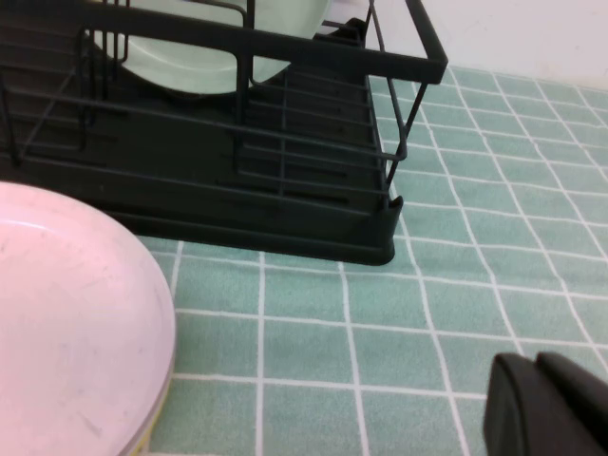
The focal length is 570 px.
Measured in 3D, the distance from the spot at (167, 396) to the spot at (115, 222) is 9.6 centimeters.
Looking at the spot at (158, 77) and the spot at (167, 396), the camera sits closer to the spot at (167, 396).
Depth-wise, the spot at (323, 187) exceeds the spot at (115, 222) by 7.0 centimeters.
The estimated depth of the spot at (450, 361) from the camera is 29.7 centimeters.
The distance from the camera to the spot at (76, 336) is 26.3 centimeters.
